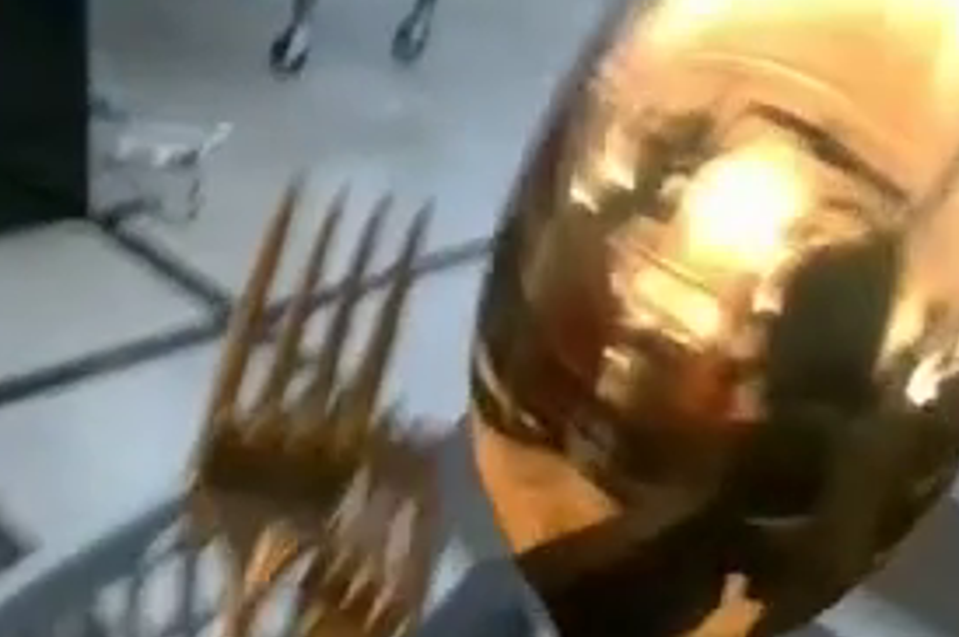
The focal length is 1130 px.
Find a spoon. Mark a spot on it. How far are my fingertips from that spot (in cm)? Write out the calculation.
Where the fingertips would meet: pixel (613, 600), depth ≈ 10.9 cm
Spoon: pixel (782, 225), depth ≈ 7.0 cm
Ahead = object depth - fingertip depth = 7.0 - 10.9 = -3.9 cm
Right of the fingertips ≈ 0.7 cm
Down from the fingertips ≈ -3.0 cm
Distance = sqrt(ahead^2 + right^2 + down^2) = sqrt((-3.9)^2 + 0.7^2 + (-3.0)^2) = 5.0 cm
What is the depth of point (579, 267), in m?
0.075
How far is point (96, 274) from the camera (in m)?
2.132
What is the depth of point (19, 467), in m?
1.614
